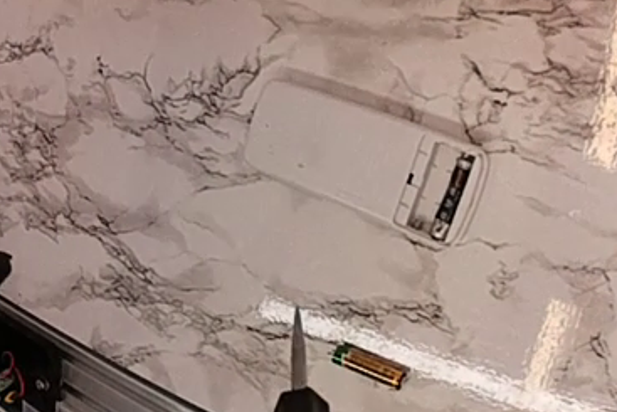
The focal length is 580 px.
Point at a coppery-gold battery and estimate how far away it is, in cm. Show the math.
Position in the image: (353, 359)
Edges: (335, 350), (404, 379)
Span in the image = √((404 − 335)² + (379 − 350)²) = 75 px
Real span ≈ 4.3 cm
Depth = focal length × real span / span in the image = 580 × 4.3 / 75 = 33.3 cm
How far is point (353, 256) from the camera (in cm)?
32.1
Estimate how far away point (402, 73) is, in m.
0.30
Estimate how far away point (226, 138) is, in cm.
35.5
